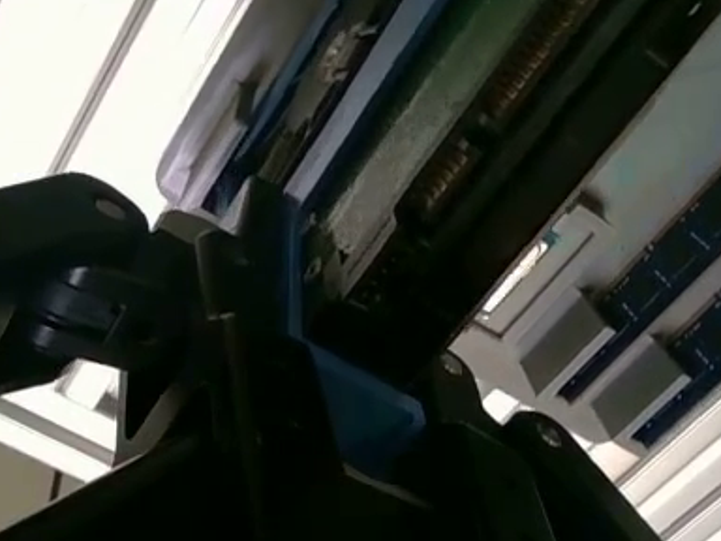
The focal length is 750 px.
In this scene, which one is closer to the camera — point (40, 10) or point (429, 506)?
point (429, 506)

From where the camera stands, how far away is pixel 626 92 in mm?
109

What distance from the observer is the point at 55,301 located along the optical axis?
0.10 metres

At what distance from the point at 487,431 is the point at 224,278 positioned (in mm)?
48

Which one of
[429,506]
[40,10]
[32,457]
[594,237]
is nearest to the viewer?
[429,506]

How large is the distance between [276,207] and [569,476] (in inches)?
2.54

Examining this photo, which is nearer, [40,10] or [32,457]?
[40,10]

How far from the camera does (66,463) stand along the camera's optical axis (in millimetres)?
293

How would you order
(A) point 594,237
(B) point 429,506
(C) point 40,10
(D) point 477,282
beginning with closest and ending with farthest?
(B) point 429,506
(D) point 477,282
(C) point 40,10
(A) point 594,237

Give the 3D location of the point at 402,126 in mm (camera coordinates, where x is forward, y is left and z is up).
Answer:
(127, -7, 24)

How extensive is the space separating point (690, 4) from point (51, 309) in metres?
0.10

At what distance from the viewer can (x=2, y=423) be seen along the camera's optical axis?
0.28 m

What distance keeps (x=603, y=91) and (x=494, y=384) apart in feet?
0.61

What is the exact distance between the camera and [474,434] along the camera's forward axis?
0.10 metres

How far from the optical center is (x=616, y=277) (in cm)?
26.5

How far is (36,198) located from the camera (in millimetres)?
101

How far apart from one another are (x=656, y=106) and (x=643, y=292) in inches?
2.40

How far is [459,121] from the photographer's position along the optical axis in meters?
0.12

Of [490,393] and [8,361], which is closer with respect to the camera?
[8,361]

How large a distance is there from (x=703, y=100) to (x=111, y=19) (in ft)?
0.60

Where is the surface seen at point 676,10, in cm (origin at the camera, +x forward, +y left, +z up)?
(10.6, -4.3, 3.5)

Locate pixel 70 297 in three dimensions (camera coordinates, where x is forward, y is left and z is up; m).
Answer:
(0.101, 0.041, -0.004)

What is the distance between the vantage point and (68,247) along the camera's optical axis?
9.7 cm
